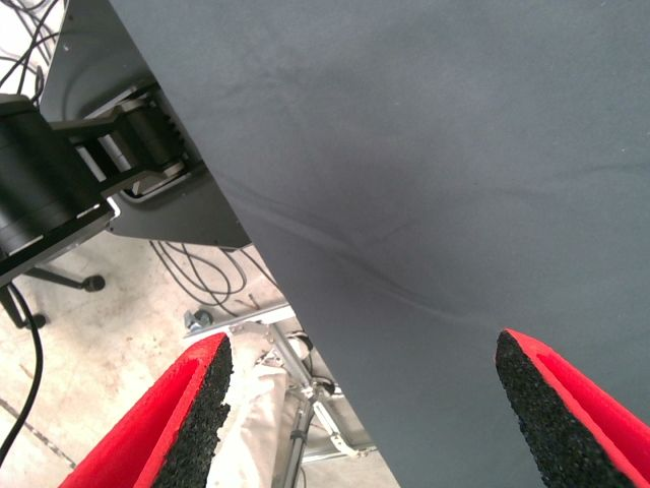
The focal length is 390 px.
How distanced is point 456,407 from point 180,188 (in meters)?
0.845

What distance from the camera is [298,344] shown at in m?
1.558

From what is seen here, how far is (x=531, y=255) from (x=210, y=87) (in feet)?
0.724

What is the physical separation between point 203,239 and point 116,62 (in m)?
0.447

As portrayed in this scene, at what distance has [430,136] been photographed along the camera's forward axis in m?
0.222

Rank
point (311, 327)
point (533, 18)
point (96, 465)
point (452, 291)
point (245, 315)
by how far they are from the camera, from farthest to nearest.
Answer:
point (245, 315) → point (311, 327) → point (452, 291) → point (533, 18) → point (96, 465)

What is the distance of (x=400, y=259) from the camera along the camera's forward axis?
26.0 cm

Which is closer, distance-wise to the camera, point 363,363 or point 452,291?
point 452,291

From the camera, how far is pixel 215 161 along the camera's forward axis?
0.249m

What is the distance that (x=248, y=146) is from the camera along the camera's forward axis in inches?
9.47

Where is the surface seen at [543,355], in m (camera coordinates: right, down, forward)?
(0.046, 0.022, 0.082)

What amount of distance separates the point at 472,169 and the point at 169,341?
1.826 metres

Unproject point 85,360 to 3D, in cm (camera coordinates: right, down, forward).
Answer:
(-123.4, 55.6, 197.8)

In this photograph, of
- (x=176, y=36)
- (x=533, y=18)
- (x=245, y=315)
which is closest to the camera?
(x=533, y=18)

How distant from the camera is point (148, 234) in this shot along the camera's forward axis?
1042 millimetres

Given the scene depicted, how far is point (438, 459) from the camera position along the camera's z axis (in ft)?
1.121

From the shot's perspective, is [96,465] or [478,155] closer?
[96,465]

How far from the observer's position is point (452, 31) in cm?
19.6

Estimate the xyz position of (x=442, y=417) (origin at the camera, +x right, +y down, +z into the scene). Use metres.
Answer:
(0.094, 0.136, 0.319)

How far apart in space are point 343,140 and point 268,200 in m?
0.063

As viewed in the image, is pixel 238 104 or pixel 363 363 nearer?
pixel 238 104

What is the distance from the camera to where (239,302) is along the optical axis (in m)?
1.590

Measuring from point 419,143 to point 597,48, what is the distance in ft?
0.311
